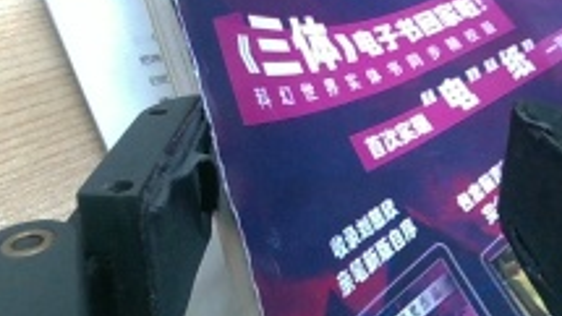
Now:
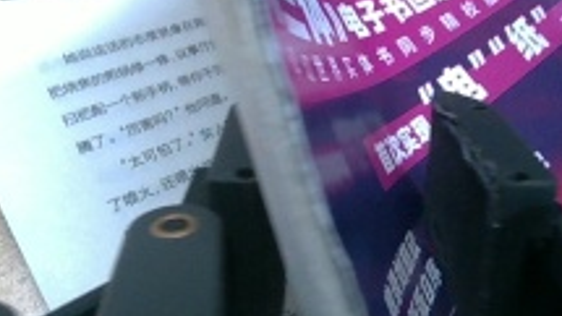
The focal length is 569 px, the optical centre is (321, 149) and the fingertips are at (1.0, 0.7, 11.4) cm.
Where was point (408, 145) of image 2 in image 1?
[405, 136]
